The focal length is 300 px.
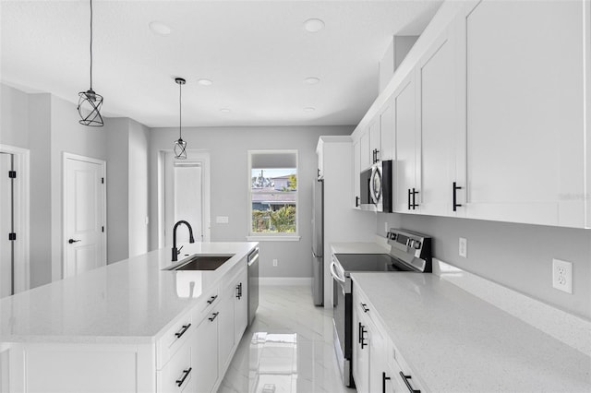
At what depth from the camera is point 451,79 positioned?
132 centimetres

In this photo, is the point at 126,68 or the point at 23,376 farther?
the point at 126,68

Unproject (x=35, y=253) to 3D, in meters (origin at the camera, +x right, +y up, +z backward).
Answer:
(-3.09, -0.68, -3.61)

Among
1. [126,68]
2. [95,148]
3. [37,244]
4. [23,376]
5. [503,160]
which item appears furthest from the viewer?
[95,148]

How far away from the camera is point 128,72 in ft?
9.99

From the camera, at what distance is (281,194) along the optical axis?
5.21 meters

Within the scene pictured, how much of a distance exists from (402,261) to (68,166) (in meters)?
4.18

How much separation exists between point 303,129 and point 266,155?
77 cm

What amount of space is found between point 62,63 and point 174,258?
213 cm

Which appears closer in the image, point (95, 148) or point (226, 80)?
point (226, 80)

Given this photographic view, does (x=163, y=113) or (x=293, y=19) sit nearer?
(x=293, y=19)

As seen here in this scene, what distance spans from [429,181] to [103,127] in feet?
15.9

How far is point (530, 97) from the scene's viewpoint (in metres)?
0.89

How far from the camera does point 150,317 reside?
135 cm

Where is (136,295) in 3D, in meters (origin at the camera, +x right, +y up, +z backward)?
(-0.86, -0.54, -1.65)

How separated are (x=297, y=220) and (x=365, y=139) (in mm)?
2301

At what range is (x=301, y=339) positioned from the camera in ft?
10.1

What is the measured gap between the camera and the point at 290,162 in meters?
5.20

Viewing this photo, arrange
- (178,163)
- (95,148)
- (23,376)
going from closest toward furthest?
1. (23,376)
2. (95,148)
3. (178,163)

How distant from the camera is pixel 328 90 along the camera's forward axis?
3.56 metres

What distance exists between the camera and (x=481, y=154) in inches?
44.2

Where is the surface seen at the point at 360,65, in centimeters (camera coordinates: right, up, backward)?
(62, 125, -288)

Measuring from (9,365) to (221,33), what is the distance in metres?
2.32
